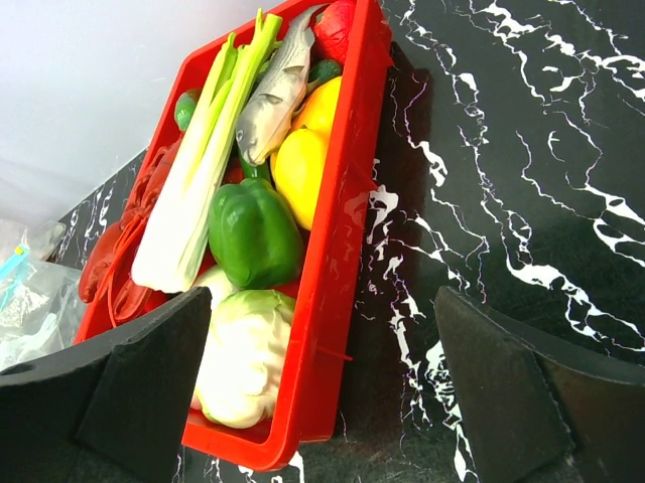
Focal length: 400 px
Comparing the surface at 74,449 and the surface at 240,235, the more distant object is the surface at 240,235.
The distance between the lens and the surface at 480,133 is 31.8 cm.
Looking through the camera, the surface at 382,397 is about 27.8 cm away.
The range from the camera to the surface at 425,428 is 25.5 cm.
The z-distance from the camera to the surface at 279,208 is 30.6 cm.
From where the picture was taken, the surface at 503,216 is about 28.1 cm away.
